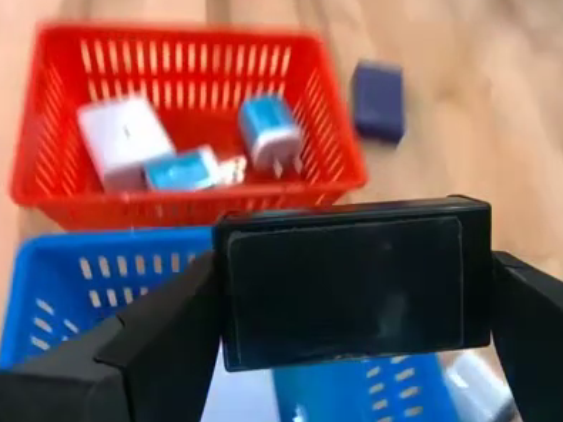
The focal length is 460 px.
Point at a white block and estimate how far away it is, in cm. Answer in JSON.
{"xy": [127, 141], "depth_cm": 23.9}
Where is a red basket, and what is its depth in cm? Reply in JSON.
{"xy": [200, 70], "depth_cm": 27.6}
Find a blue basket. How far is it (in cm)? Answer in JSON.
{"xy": [374, 401], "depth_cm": 20.9}
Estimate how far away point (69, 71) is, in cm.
24.9
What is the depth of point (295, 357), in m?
0.104
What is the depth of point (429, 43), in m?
0.400
